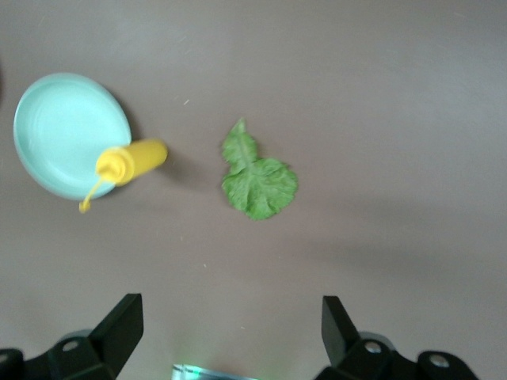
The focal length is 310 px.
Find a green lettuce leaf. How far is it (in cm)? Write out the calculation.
Pixel: (259, 186)
Endpoints: (223, 146), (281, 208)
Span in pixels = sqrt((281 - 223)^2 + (208 - 146)^2) = 85 px
True span ≈ 14.5 cm
Distance = focal length * true span / span in pixels = 310 * 14.5 / 85 = 52.9 cm
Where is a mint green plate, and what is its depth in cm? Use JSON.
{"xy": [69, 119], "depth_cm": 51.6}
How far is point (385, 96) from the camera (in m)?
0.475
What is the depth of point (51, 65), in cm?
50.0
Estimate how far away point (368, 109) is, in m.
0.482
